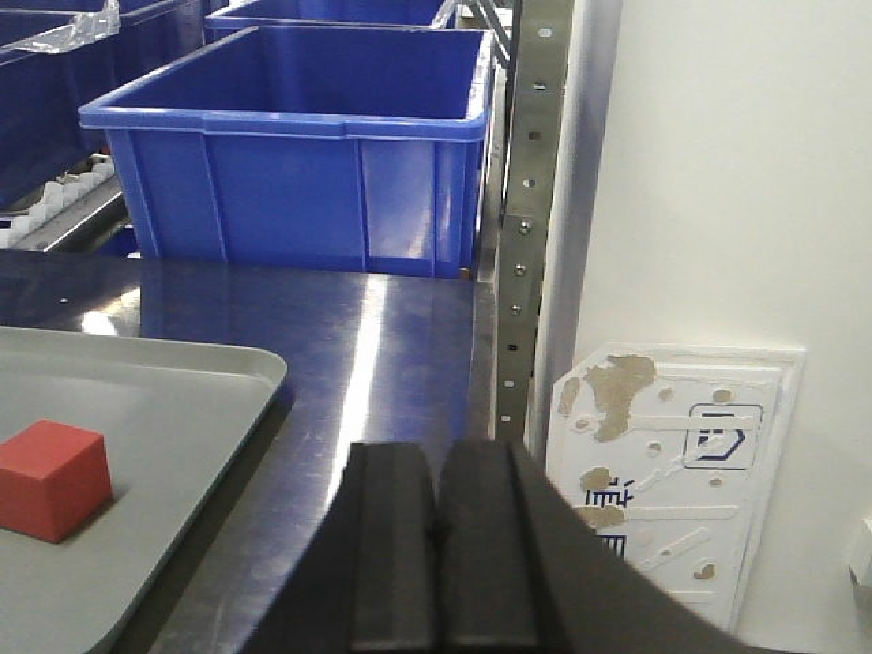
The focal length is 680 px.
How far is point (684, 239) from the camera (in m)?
0.852
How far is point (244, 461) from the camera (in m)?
0.382
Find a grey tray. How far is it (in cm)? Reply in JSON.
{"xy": [173, 408], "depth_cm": 42.1}
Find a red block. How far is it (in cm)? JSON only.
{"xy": [56, 484], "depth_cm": 30.3}
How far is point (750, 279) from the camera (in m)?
0.857
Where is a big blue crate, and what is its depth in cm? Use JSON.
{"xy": [286, 146], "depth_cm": 60.5}
